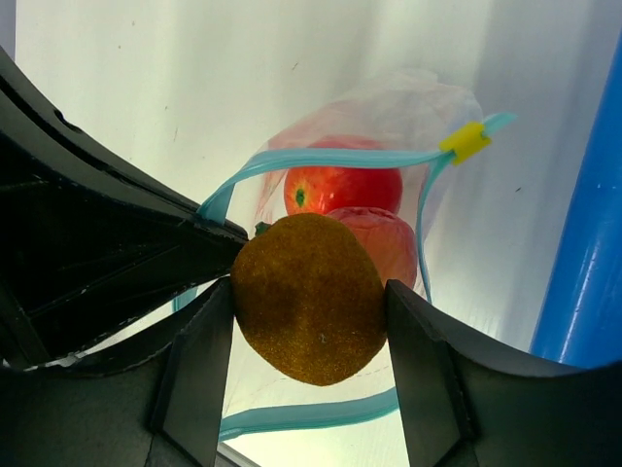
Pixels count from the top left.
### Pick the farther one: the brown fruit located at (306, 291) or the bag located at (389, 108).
bag

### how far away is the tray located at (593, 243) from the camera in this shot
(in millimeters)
141

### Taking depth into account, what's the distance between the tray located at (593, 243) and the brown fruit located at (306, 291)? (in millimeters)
110

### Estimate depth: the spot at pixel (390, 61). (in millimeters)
292

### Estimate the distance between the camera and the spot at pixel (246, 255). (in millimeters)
133

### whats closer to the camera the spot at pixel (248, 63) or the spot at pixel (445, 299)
spot at pixel (445, 299)

